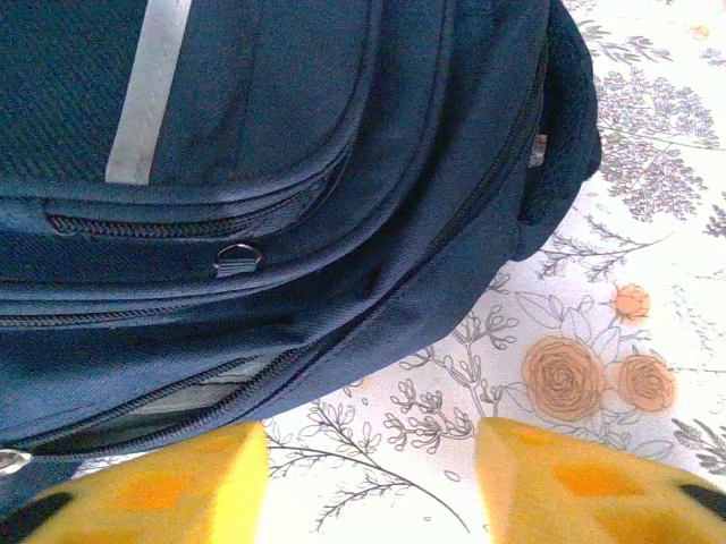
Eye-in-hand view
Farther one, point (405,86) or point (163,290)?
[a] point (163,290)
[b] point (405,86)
[b]

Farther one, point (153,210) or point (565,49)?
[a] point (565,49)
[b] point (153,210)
[a]

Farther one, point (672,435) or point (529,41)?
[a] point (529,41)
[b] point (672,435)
[b]

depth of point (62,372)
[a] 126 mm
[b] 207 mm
[a]

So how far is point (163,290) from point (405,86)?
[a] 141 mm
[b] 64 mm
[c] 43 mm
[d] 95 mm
[d]

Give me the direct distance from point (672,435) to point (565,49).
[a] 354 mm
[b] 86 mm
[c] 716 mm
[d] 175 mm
[d]

